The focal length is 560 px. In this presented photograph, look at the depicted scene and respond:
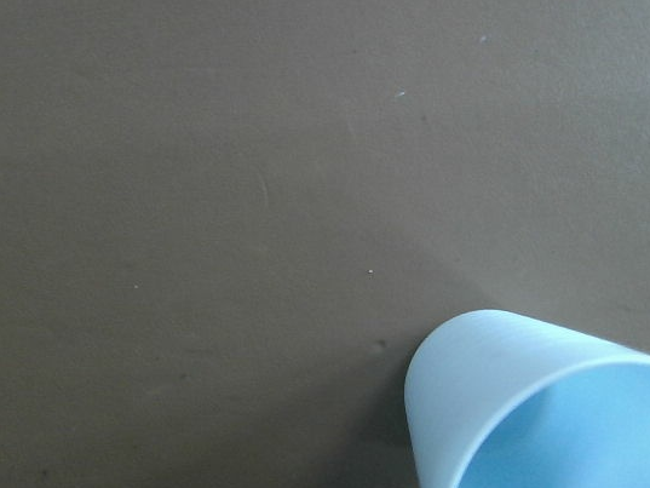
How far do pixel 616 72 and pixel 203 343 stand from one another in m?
0.173

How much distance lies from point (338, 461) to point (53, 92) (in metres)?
0.157

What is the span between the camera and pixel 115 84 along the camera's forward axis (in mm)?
183

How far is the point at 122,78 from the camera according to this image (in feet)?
0.599

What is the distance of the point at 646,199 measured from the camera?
0.657 ft

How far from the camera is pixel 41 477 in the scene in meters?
0.194

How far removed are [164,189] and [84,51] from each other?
0.163 ft

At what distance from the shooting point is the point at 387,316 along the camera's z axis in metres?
0.198

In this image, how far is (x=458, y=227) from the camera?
19.6 cm

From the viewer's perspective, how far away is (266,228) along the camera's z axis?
0.191 m

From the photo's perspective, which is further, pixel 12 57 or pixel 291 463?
pixel 291 463

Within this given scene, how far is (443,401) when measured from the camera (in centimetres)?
15.6

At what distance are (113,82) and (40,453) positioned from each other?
126 millimetres

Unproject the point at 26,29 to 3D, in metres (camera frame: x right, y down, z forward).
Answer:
(-0.094, -0.067, 0.179)

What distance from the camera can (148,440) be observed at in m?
0.196

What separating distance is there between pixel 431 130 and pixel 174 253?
0.096m

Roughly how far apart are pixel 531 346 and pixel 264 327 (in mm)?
87

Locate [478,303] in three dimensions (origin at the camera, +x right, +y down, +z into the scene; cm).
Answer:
(5.5, 2.1, 20.0)

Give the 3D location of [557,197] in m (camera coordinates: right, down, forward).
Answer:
(0.083, -0.016, 0.198)
